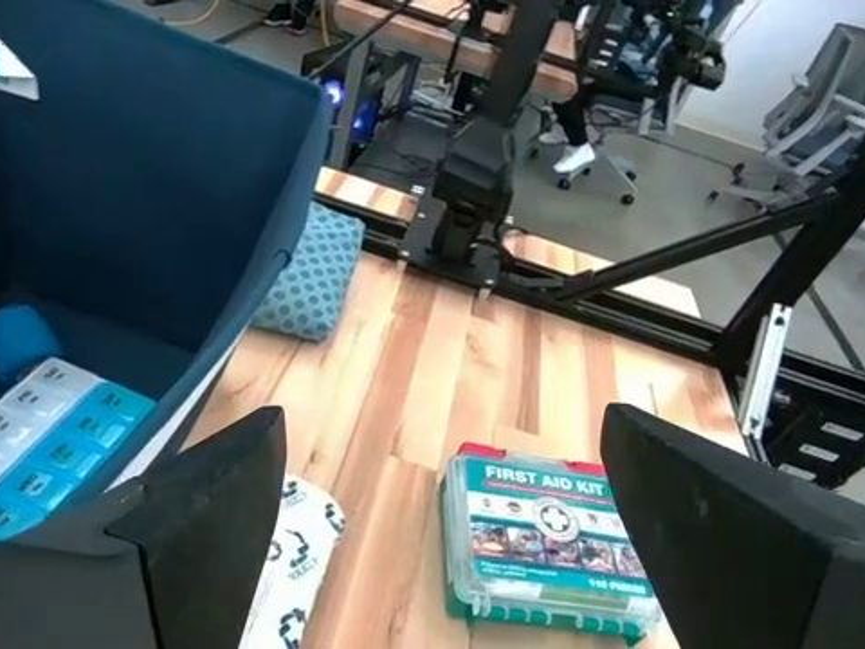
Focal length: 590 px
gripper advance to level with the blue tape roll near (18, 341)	0.300m.
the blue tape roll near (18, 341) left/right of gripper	Left.
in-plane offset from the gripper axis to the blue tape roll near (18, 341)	Left by 0.290m, down by 0.098m.
